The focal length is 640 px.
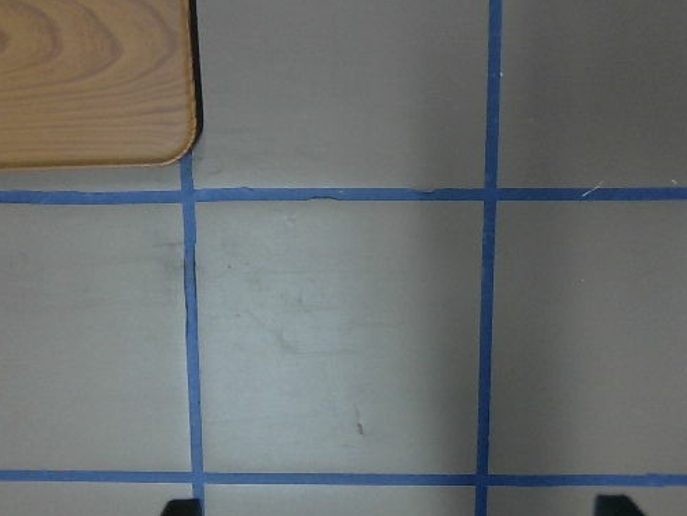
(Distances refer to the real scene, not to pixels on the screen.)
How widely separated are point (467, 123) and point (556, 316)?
0.559 feet

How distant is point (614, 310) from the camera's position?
1.694 ft

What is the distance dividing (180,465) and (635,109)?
469 millimetres

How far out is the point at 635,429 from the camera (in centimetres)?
52.7

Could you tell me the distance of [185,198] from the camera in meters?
0.515

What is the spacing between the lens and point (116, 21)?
500 mm

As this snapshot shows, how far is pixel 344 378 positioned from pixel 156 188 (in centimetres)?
21.7

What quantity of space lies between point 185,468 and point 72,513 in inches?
4.29

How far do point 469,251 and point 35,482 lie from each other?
16.44 inches

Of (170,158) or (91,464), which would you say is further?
(91,464)

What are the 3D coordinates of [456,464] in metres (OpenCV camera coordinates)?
(0.095, 0.174, 0.533)

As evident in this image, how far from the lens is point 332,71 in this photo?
1.648ft

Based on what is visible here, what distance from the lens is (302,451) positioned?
53.6 cm

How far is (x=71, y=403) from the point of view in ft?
1.758

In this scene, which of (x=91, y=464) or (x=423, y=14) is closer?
(x=423, y=14)

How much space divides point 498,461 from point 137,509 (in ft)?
1.021

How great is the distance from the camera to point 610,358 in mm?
521

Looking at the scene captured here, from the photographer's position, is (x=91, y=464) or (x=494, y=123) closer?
(x=494, y=123)

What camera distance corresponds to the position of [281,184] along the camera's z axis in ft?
1.681

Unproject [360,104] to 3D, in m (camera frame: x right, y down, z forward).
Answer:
(0.013, -0.120, 0.504)

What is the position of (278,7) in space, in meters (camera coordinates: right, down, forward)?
(-0.050, -0.192, 0.498)
